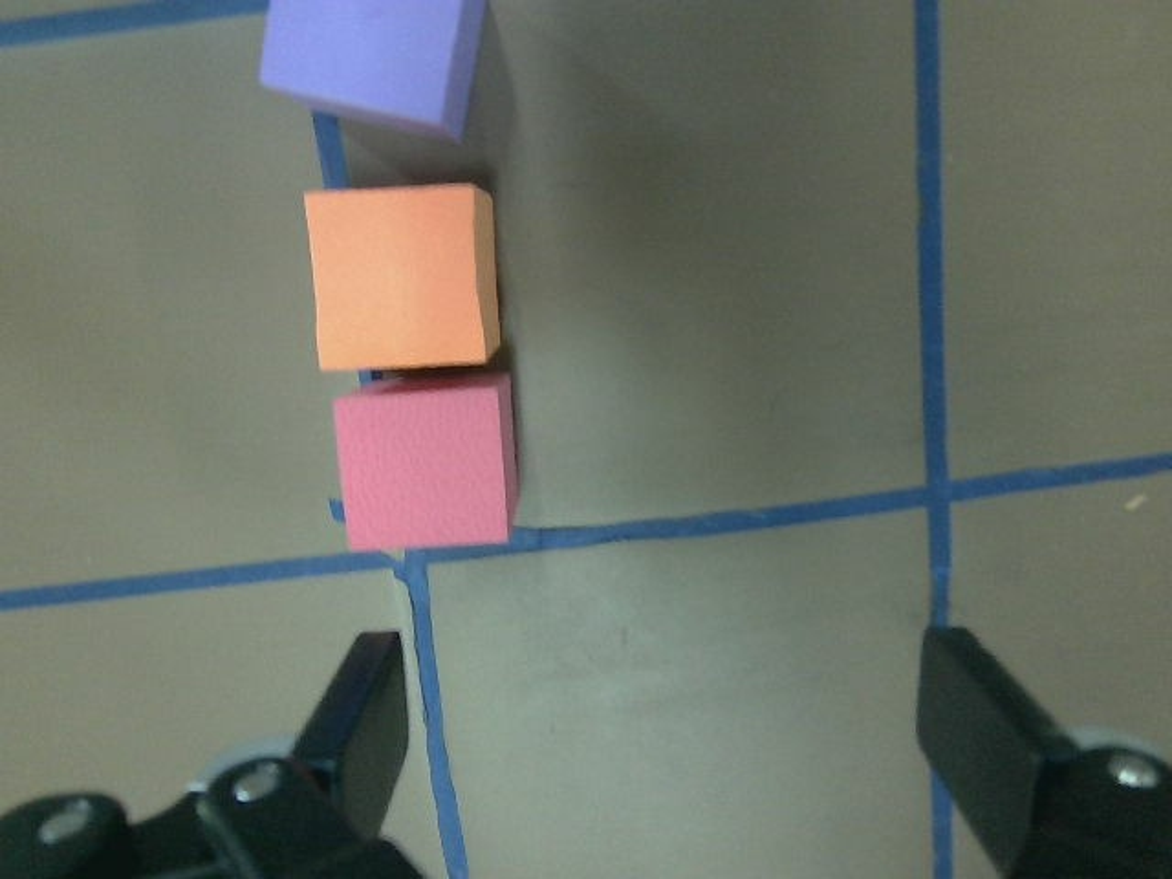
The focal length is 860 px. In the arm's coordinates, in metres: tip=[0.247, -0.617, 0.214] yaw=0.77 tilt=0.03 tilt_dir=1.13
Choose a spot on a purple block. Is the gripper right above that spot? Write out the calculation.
Purple block: at (385, 63)
Spot straight below the gripper: (623, 429)
Error right in the picture ≈ -0.078 m
Error up in the picture ≈ 0.135 m
Picture right, in the arm's axes = (cos(yaw), sin(yaw)) = (cos(0.77), sin(0.77)) = (0.718, 0.696)
Picture up, in the arm's axes = (-sin(yaw), cos(yaw)) = (-0.696, 0.718)
Move = error right × picture right + error up × picture up = -0.078 × (0.718, 0.696) + 0.135 × (-0.696, 0.718) = (-0.150, 0.043) m
Goal = tip + move = (0.247, -0.617) + (-0.150, 0.043) = (0.097, -0.574) m
Distance to move = √((-0.150)² + 0.043²) = 0.156 m
Lined up (within 0.02 m)? 0.156 ≥ 0.02, so no
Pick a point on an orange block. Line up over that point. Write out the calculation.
Orange block: at (405, 257)
Spot straight below the gripper: (623, 429)
Error right in the picture ≈ -0.077 m
Error up in the picture ≈ 0.074 m
Picture right, in the arm's axes = (cos(yaw), sin(yaw)) = (cos(0.77), sin(0.77)) = (0.718, 0.696)
Picture up, in the arm's axes = (-sin(yaw), cos(yaw)) = (-0.696, 0.718)
Move = error right × picture right + error up × picture up = -0.077 × (0.718, 0.696) + 0.074 × (-0.696, 0.718) = (-0.107, 0.000) m
Goal = tip + move = (0.247, -0.617) + (-0.107, 0.000) = (0.140, -0.617) m
Distance to move = √((-0.107)² + 0.000²) = 0.107 m
Lined up before the move (within 0.02 m)? 0.107 ≥ 0.02, so no
